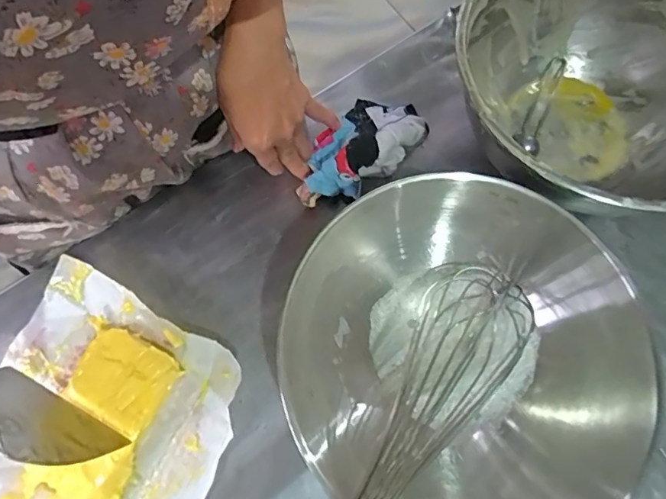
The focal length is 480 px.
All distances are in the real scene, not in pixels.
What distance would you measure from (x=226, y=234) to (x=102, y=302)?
122mm

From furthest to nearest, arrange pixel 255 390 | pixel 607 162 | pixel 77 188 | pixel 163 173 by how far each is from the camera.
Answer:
pixel 607 162 → pixel 255 390 → pixel 163 173 → pixel 77 188

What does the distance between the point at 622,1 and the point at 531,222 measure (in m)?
0.248

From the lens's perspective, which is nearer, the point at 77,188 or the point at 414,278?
the point at 77,188

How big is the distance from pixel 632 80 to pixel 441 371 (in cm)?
34.3

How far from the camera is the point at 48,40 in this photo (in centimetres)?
18.0

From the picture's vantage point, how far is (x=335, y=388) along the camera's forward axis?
0.390 metres

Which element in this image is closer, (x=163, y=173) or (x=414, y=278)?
(x=163, y=173)

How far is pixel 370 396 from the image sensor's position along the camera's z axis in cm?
40.4

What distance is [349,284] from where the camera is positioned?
0.409m

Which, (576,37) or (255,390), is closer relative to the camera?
(255,390)

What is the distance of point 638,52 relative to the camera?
445 mm

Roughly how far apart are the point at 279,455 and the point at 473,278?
8.29 inches

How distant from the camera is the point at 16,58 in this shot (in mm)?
181

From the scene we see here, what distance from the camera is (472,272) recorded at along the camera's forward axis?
415mm

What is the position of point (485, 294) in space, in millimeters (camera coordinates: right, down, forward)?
(126, 34, 409)

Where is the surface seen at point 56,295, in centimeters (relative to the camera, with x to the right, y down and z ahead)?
(-24.4, 3.8, 43.2)

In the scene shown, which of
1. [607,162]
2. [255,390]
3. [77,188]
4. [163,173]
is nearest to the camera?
[77,188]

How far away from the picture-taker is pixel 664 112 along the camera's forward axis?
0.448 meters

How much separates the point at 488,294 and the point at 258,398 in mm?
208

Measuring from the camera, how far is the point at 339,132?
459 millimetres

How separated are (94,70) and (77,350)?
28.9 centimetres

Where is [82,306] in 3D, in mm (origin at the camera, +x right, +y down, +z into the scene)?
(-223, 48, 439)
